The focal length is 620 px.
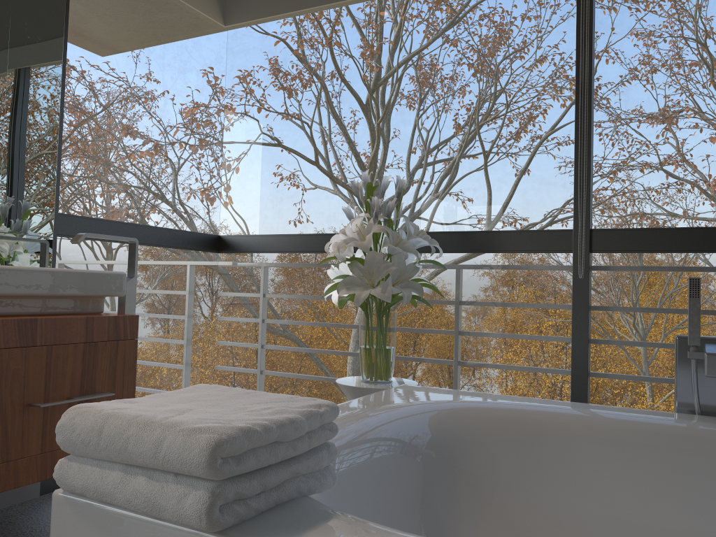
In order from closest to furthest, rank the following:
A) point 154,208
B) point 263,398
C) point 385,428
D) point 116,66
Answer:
1. point 263,398
2. point 385,428
3. point 116,66
4. point 154,208

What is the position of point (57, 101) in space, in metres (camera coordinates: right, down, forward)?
(-1.15, -0.62, 2.38)

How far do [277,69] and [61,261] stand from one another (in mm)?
12894

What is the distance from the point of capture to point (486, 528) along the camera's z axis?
1.59 m

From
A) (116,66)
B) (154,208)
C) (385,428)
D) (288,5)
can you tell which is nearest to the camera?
(385,428)

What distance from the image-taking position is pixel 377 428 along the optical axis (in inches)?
60.7

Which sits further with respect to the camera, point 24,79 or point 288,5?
point 288,5

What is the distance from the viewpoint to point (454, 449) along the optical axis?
1667mm

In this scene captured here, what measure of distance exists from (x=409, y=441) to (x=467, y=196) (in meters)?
3.24

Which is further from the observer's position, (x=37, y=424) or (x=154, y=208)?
(x=154, y=208)

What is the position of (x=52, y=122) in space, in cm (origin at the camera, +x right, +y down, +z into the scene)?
(-117, -53, 236)

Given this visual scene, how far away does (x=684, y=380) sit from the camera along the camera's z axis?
1759mm

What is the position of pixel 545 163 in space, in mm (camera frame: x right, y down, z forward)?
(1331, -702, 4397)

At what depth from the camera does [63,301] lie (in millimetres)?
2009

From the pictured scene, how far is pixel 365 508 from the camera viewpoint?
1375 millimetres

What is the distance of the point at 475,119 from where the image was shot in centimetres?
1576

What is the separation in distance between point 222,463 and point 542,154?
4083mm

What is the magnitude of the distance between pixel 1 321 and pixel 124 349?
0.45m

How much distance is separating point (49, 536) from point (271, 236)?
1.60 m

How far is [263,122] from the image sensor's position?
233 inches

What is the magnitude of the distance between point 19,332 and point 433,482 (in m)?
1.22

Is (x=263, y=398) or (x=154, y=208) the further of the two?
(x=154, y=208)

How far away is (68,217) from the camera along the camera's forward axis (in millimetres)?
2455
